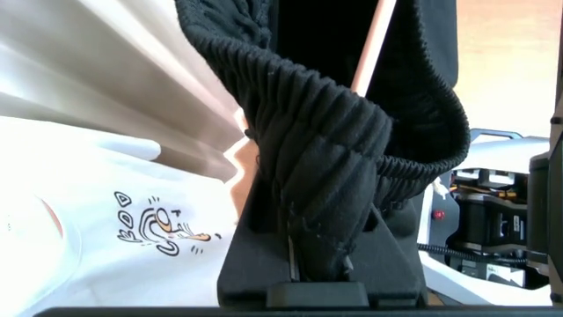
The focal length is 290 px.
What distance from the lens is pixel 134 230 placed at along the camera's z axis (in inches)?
18.67

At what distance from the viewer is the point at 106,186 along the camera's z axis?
0.475m

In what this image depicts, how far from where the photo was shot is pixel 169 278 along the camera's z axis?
0.405 meters

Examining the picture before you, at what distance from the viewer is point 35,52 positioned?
1.611ft

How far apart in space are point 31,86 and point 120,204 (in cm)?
23.2

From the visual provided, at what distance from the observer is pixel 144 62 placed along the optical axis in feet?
2.147

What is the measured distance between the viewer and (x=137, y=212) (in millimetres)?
507

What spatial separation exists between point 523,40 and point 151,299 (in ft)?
5.057

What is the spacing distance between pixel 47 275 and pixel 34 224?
7.4 cm

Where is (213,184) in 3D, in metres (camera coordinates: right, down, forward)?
(-0.220, 0.088, 0.944)

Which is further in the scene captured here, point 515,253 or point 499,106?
point 499,106

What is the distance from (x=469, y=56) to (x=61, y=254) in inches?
57.48

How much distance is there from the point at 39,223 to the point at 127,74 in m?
0.429

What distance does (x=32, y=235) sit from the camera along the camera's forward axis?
302mm

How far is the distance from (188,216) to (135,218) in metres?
0.206

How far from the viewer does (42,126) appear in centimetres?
44.6

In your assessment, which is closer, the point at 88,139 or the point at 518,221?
the point at 88,139

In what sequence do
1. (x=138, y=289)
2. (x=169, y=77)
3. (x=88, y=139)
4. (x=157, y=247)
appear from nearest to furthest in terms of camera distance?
1. (x=138, y=289)
2. (x=157, y=247)
3. (x=88, y=139)
4. (x=169, y=77)

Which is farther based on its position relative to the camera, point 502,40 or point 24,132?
point 502,40

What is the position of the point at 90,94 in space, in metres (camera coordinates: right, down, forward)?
(-0.402, -0.133, 0.601)

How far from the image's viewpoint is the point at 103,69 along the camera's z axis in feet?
1.971

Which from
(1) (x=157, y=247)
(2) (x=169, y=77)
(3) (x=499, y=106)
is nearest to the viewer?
(1) (x=157, y=247)

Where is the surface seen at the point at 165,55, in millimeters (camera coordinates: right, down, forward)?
(-333, -296, 830)
